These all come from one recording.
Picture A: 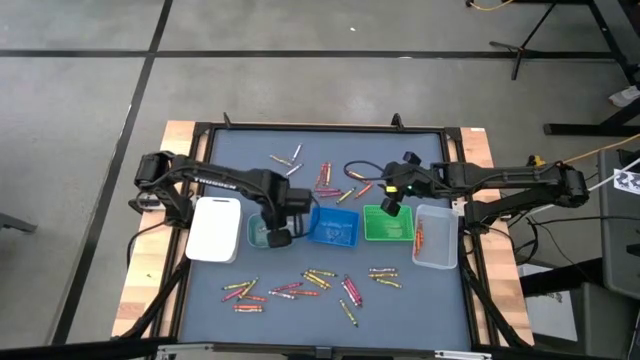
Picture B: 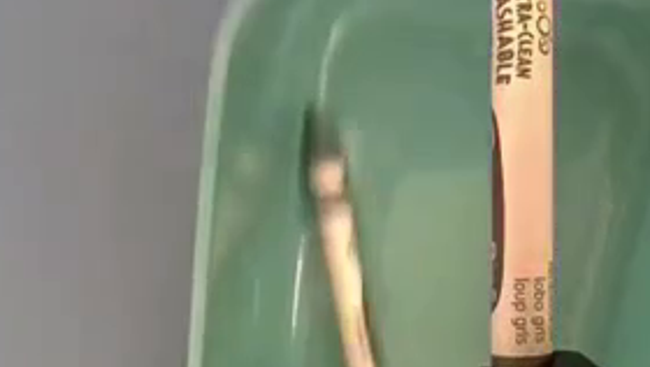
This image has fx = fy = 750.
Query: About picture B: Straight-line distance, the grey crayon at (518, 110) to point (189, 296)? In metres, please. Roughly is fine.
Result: roughly 0.13 meters
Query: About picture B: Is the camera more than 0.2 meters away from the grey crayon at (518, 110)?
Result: no
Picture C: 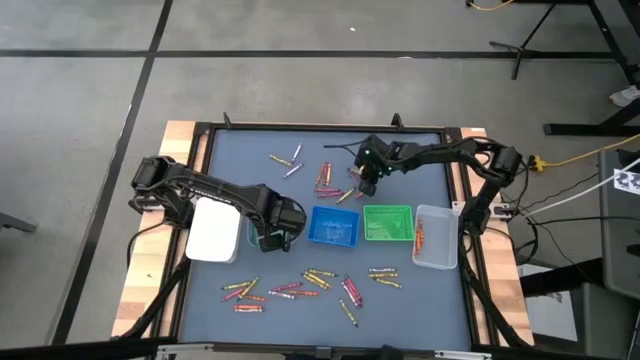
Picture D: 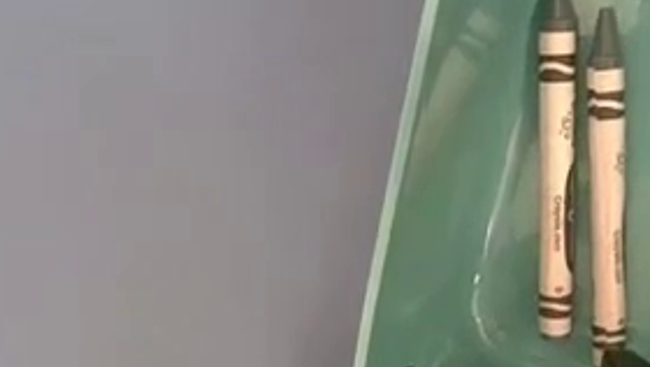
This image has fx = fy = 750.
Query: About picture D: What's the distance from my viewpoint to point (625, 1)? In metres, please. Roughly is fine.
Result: 0.17 meters, roughly.
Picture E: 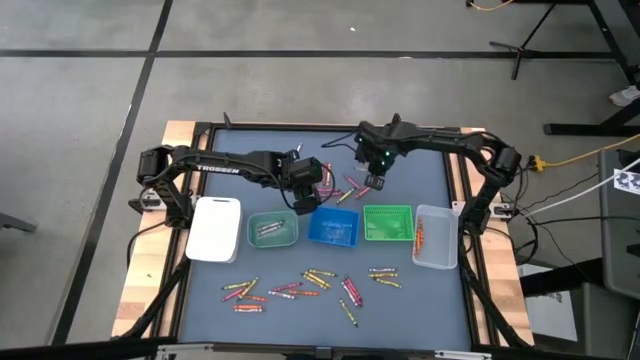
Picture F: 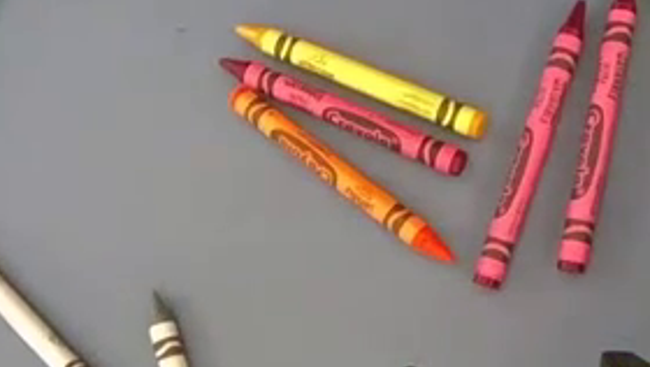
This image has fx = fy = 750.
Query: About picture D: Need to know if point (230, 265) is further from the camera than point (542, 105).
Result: yes
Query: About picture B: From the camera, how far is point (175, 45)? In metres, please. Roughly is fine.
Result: That's 0.19 meters.
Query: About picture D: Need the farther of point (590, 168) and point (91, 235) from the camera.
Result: Point (91, 235), by depth.
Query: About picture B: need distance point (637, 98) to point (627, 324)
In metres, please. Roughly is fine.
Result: Around 0.05 meters.
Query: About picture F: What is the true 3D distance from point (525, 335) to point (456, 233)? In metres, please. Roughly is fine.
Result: roughly 0.04 meters
